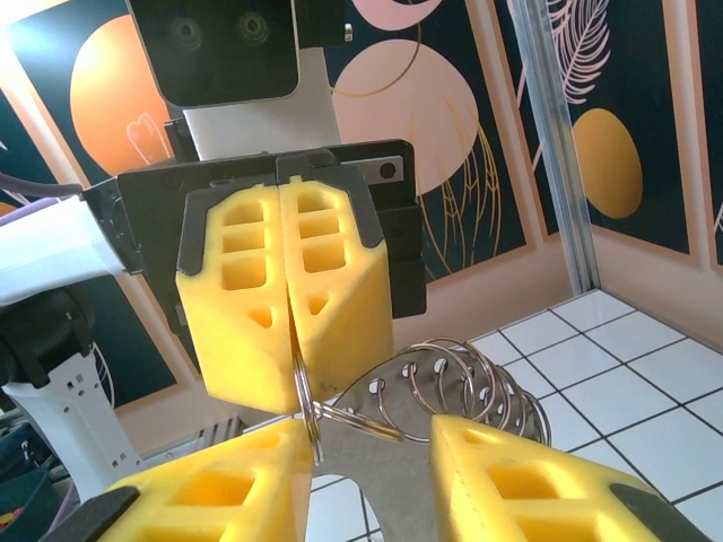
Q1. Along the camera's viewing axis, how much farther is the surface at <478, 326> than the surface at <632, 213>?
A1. about 0.184 m

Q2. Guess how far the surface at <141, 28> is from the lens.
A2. about 0.118 m

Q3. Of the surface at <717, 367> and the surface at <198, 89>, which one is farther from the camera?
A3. the surface at <717, 367>

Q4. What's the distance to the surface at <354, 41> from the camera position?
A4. about 0.693 m

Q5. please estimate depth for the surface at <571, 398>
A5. about 0.599 m

